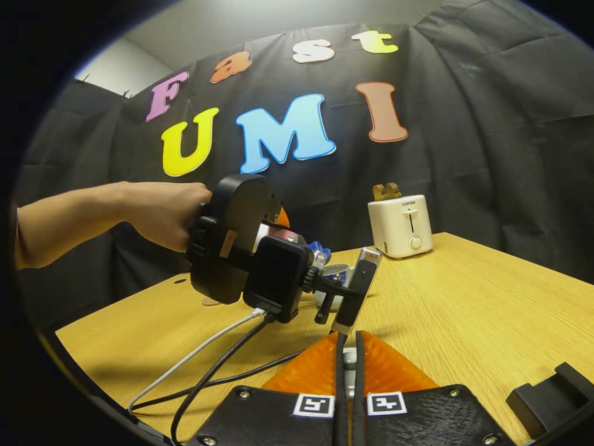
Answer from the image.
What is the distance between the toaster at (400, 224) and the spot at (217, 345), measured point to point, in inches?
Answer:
18.0
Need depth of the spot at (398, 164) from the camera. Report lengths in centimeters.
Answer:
69.5
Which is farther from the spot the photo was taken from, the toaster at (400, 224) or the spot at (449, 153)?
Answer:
spot at (449, 153)
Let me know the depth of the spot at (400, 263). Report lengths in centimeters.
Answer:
46.0
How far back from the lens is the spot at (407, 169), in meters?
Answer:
0.690
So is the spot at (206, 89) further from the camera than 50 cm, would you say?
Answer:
Yes.
